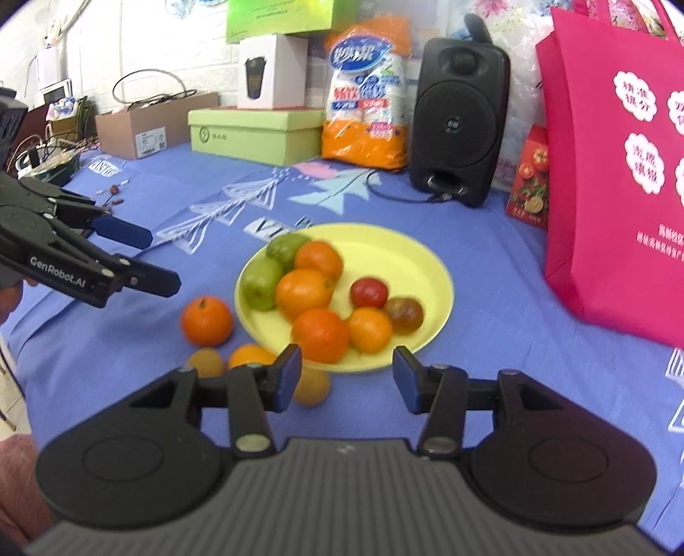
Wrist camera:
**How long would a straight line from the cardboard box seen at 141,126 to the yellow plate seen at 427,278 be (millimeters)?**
Approx. 673 mm.

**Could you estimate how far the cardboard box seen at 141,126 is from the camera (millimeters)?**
Approx. 545 mm.

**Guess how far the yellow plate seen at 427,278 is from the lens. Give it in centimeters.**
Approx. 28.7 cm.

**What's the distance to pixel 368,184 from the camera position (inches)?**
Approx. 17.7 in.

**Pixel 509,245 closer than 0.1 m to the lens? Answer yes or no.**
No.

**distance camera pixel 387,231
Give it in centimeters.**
Approx. 32.6 cm.

